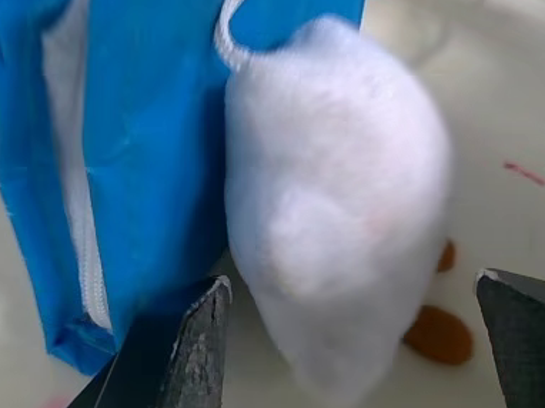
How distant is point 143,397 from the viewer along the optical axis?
6.2 centimetres

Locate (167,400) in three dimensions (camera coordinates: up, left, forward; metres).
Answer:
(-0.022, 0.012, 0.062)

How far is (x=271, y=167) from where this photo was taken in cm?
10.2

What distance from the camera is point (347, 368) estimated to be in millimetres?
108

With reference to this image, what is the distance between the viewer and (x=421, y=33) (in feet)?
1.017

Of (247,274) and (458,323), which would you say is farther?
(458,323)

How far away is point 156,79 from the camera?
90mm

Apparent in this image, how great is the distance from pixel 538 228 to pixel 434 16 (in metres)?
0.176

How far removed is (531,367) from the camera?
7.5 cm

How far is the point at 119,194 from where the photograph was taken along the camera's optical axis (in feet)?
0.292

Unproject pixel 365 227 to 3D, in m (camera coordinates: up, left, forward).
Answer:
(-0.004, -0.017, 0.101)

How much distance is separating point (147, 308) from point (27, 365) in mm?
53

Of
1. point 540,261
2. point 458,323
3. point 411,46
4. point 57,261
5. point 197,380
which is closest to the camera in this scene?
point 197,380

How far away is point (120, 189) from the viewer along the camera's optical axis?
0.089m

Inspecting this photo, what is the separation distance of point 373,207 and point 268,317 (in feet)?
0.092

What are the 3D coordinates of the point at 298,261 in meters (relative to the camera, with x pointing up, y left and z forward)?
(-0.010, -0.005, 0.098)

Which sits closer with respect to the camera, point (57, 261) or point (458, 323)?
point (57, 261)

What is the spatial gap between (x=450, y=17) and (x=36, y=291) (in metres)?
0.311

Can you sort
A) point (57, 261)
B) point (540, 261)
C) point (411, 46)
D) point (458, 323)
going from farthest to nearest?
point (411, 46) → point (540, 261) → point (458, 323) → point (57, 261)

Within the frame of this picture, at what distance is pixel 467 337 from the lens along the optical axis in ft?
0.495

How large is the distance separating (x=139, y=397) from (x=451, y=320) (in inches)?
4.46

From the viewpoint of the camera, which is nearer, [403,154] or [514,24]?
[403,154]

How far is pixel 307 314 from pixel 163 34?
53 mm
